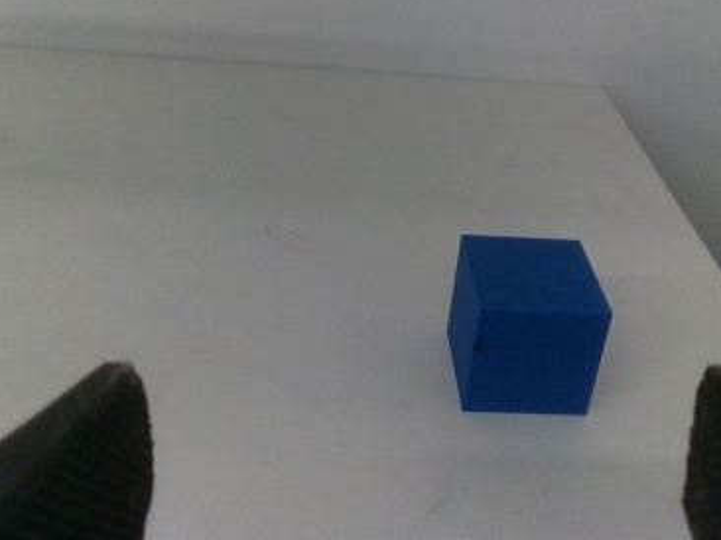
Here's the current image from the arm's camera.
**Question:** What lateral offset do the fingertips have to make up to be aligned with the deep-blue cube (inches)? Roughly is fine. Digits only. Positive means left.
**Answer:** -2

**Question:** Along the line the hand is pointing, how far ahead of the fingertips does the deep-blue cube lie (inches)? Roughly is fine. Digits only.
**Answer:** 7

